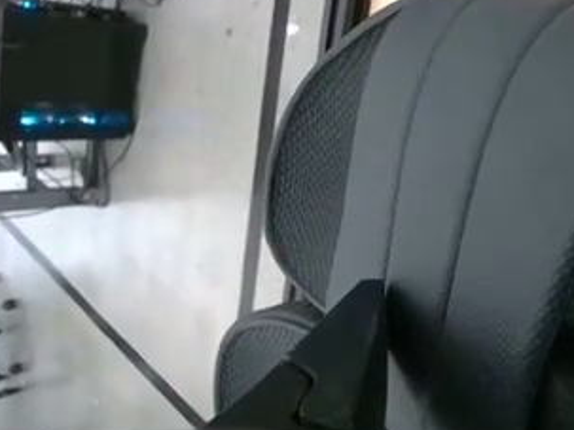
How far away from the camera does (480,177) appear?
84 mm

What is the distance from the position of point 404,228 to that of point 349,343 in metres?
0.025

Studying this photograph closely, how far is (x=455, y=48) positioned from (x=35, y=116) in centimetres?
246.3

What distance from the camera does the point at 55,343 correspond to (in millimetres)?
3505

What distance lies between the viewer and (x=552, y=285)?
0.073 metres

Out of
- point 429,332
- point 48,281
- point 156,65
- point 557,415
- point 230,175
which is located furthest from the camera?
point 48,281

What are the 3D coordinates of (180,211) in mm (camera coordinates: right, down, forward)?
(-379, -16, 2343)

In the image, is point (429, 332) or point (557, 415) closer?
point (557, 415)

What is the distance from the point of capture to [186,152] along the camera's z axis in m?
2.272

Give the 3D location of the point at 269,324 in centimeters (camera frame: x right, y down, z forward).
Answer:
(-0.4, 3.2, 18.1)

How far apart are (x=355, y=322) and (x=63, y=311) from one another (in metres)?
3.499

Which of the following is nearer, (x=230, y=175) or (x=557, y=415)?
(x=557, y=415)

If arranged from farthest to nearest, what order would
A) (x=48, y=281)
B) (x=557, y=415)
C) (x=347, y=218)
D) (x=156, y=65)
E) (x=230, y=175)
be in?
(x=48, y=281) → (x=156, y=65) → (x=230, y=175) → (x=347, y=218) → (x=557, y=415)

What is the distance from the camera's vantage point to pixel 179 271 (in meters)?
2.405

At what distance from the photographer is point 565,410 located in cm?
6.6

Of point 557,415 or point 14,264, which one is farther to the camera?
point 14,264

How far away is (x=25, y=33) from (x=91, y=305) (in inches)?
53.49

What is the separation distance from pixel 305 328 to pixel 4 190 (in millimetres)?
2813

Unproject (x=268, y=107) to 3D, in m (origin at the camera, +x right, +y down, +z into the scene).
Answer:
(-0.050, -0.327, 1.874)

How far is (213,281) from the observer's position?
87.82 inches

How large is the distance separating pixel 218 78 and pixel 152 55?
456mm

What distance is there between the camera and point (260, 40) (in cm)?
186.4

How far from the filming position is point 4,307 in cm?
398.4
